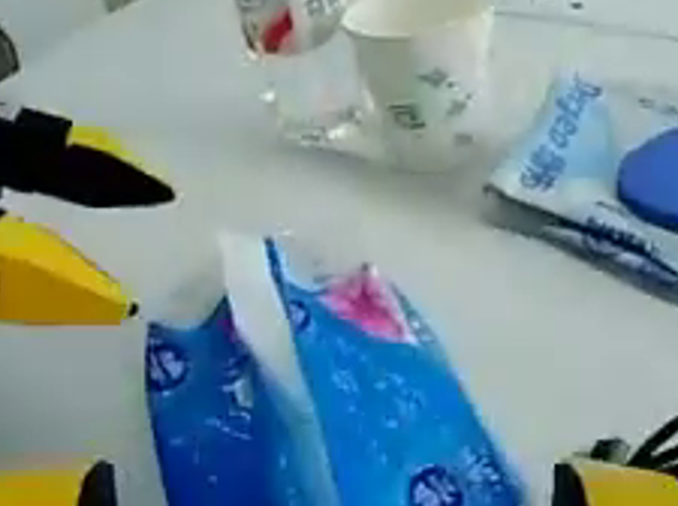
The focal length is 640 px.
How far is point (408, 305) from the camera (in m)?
0.259
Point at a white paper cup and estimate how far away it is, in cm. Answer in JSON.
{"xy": [423, 37], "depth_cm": 28.5}
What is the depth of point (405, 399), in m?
0.201
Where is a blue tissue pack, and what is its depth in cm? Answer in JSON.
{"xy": [342, 489], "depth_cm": 16.0}
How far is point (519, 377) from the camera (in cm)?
22.4
